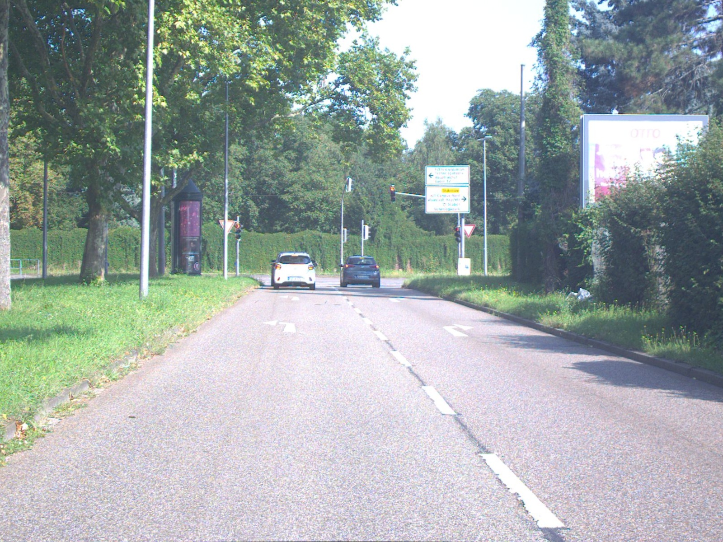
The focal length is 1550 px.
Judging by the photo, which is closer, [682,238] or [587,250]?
[682,238]

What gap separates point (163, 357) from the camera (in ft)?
68.2

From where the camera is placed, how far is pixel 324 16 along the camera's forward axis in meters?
47.6

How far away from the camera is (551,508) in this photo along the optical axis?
9413 mm

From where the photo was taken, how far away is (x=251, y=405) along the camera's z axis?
14.8m

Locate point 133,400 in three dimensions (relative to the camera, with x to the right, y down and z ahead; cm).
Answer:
(-221, 125, 1497)

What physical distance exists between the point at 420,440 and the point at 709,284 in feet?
36.2

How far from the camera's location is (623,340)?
82.0ft

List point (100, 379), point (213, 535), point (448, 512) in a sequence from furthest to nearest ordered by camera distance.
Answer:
point (100, 379) → point (448, 512) → point (213, 535)

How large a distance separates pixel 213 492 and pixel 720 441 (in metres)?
5.18

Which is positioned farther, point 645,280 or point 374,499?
point 645,280

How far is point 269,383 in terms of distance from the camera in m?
17.1

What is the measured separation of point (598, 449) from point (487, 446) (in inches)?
34.5

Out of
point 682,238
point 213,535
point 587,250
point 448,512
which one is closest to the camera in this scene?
point 213,535

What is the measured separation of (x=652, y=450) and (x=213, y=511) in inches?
169

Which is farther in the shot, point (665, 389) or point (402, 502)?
point (665, 389)

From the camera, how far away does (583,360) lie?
21844mm

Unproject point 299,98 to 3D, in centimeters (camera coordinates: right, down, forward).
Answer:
(-276, -770, 6938)

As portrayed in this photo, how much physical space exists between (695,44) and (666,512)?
42.3 metres

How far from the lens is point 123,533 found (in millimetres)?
8454

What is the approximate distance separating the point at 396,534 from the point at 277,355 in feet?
42.5

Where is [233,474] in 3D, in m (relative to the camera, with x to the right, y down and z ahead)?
(-0.87, 1.37, 10.54)

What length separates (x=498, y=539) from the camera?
8.29m
